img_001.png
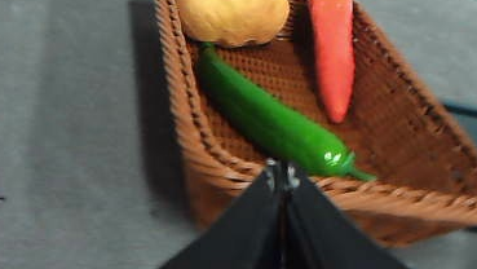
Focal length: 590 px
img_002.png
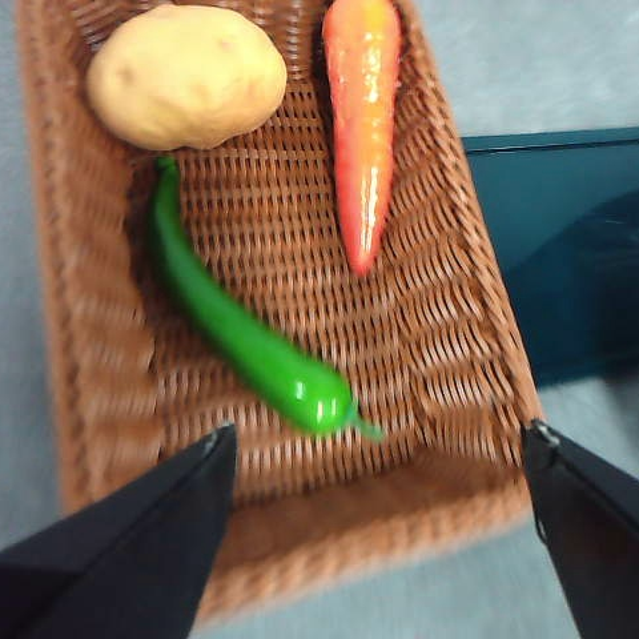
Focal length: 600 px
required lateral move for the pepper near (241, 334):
Left.
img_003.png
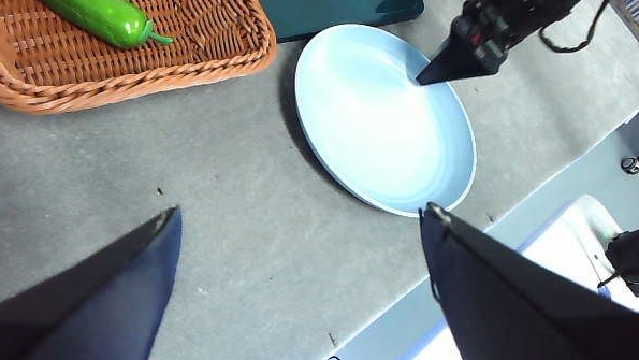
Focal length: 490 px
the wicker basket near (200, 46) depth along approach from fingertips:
27.2 centimetres.
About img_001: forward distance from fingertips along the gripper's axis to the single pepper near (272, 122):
20.5 centimetres.
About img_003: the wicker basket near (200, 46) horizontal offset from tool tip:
Left: 8.2 centimetres.
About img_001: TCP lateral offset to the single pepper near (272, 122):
Left: 0.6 centimetres.
